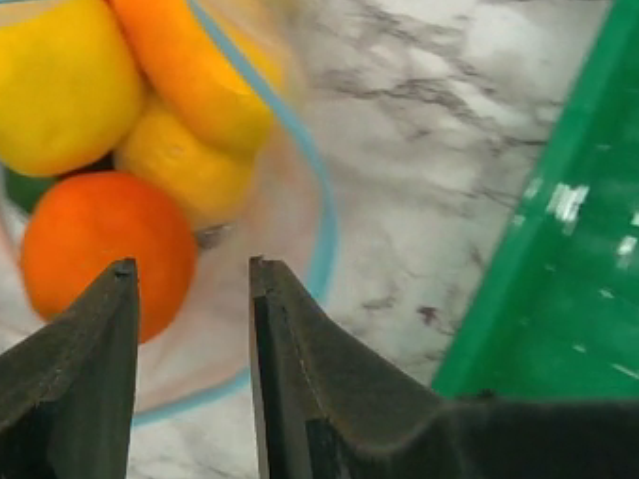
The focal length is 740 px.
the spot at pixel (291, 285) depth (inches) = 5.0
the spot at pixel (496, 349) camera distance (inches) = 13.1
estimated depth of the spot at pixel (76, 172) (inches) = 11.9
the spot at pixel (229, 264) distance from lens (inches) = 15.2
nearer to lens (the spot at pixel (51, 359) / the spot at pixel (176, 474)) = spot at pixel (51, 359)
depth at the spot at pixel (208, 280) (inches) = 15.3
